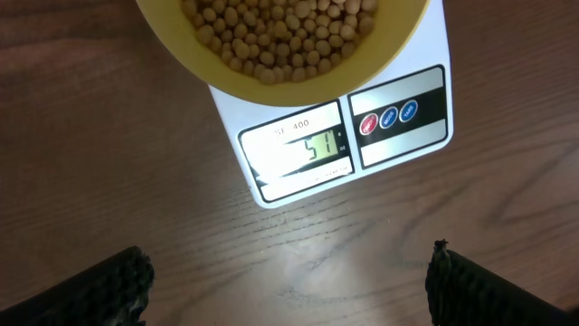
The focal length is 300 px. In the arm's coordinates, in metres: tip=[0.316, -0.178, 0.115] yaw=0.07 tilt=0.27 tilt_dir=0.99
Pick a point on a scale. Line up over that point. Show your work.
Scale: pixel (308, 148)
Where the gripper would land: (263, 176)
Offset right in the image ≈ 0.029 m
Offset up in the image ≈ 0.019 m
Image right, in the arm's axes = (cos(yaw), sin(yaw)) = (cos(0.07), sin(0.07)) = (0.998, 0.070)
Image up, in the arm's axes = (-sin(yaw), cos(yaw)) = (-0.070, 0.998)
Move = offset right × image right + offset up × image up = 0.029 × (0.998, 0.070) + 0.019 × (-0.070, 0.998) = (0.028, 0.021) m
New position = tip + move = (0.316, -0.178) + (0.028, 0.021) = (0.344, -0.157) m
Distance to move = √(0.028² + 0.021²) = 0.035 m
Lined up to begin with (within 0.02 m)? 0.035 ≥ 0.02, so no
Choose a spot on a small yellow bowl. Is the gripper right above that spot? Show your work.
Small yellow bowl: pixel (399, 14)
Where the gripper would land: (263, 176)
Offset right in the image ≈ 0.056 m
Offset up in the image ≈ 0.089 m
Image right, in the arm's axes = (cos(yaw), sin(yaw)) = (cos(0.07), sin(0.07)) = (0.998, 0.070)
Image up, in the arm's axes = (-sin(yaw), cos(yaw)) = (-0.070, 0.998)
Move = offset right × image right + offset up × image up = 0.056 × (0.998, 0.070) + 0.089 × (-0.070, 0.998) = (0.050, 0.093) m
New position = tip + move = (0.316, -0.178) + (0.050, 0.093) = (0.366, -0.085) m
Distance to move = √(0.050² + 0.093²) = 0.106 m
Lined up (within 0.02 m)? 0.106 ≥ 0.02, so no
